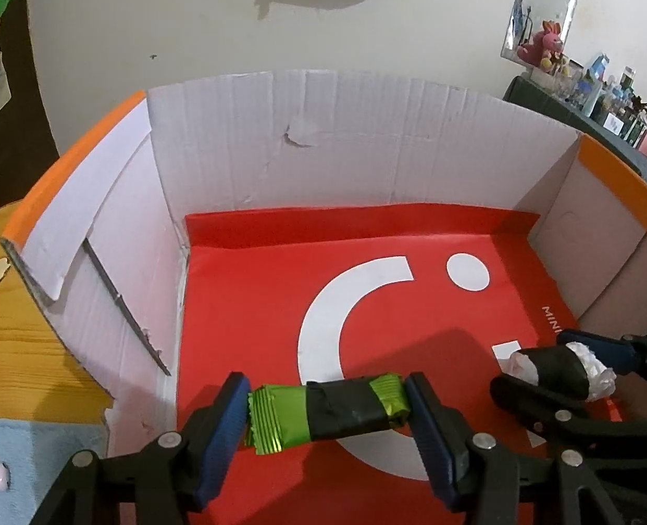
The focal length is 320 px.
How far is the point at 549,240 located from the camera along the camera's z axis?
0.21 metres

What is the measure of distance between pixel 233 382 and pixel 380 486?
0.243ft

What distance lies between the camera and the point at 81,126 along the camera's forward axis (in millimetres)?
907

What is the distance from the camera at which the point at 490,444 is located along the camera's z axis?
0.07 meters

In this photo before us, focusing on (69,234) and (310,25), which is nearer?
(69,234)

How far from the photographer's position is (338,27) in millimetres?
827

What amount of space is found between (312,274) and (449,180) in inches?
4.14

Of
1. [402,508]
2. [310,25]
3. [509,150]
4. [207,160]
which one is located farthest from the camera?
[310,25]

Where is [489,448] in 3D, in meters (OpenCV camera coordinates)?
(0.043, 0.047, 0.064)

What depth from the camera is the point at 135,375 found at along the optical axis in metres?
0.10

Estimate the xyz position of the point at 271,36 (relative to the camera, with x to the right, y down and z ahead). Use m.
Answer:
(-0.165, -0.734, 0.832)

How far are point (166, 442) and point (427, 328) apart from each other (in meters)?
0.14

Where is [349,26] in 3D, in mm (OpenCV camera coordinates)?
(79, -769, 826)

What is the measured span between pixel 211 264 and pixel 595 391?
22.6 cm

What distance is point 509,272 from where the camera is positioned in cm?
19.9

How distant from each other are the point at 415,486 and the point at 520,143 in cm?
20.5

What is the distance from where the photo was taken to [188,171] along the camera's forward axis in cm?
15.4

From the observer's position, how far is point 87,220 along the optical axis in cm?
7.6

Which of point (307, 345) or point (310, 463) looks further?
point (307, 345)

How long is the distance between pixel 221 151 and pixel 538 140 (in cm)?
19.6

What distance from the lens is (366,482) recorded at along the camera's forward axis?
107 mm

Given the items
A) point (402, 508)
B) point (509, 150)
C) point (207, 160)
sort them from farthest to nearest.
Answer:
1. point (509, 150)
2. point (207, 160)
3. point (402, 508)

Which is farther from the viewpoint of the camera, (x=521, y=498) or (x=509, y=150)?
(x=509, y=150)
